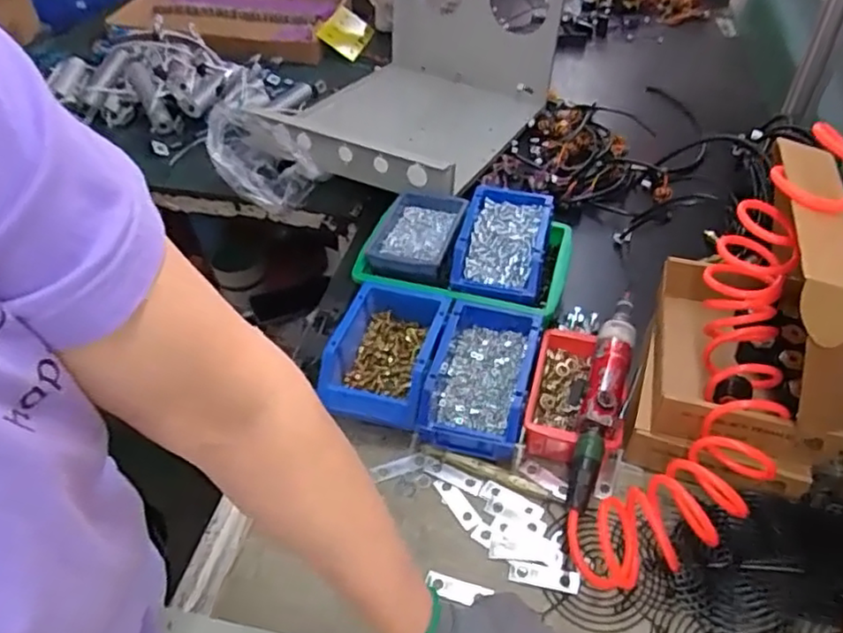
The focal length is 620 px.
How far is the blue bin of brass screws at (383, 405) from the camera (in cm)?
68.3
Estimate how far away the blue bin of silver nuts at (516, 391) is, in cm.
67.2
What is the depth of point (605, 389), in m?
0.609
